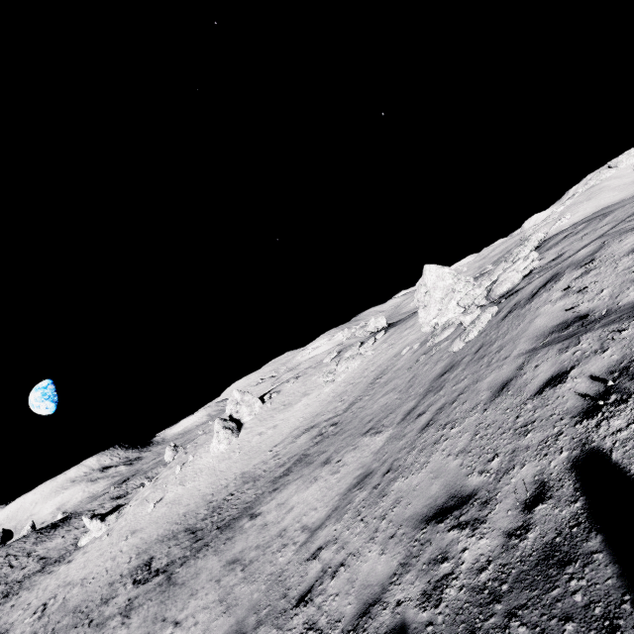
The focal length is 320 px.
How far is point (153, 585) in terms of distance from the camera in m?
14.0

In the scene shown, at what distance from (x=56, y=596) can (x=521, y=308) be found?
31.6 metres

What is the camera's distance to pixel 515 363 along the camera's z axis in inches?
248

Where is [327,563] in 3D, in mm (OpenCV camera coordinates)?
(208, 4923, 6340)

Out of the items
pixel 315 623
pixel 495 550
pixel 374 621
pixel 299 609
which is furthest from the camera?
pixel 299 609

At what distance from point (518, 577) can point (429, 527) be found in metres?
1.75

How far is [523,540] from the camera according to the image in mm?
3289

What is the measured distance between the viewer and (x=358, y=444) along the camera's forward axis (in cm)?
1102

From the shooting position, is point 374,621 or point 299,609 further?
point 299,609

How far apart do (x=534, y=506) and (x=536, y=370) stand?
8.85ft

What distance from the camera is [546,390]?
485cm

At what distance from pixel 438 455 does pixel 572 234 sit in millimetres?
12005

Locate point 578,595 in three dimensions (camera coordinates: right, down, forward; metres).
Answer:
(2.03, 2.17, 2.46)

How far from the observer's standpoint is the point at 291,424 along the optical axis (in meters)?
24.8

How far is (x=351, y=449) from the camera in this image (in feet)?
36.6

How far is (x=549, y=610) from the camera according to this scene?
8.34 ft

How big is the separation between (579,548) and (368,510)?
451 cm

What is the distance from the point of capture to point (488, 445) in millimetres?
4988

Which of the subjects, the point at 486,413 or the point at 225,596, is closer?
the point at 486,413

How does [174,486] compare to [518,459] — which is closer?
[518,459]

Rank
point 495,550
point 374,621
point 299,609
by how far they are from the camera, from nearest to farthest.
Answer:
point 495,550 < point 374,621 < point 299,609

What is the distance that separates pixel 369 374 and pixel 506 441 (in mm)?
16174

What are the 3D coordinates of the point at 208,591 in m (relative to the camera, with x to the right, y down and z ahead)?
(-3.39, 8.59, 9.91)
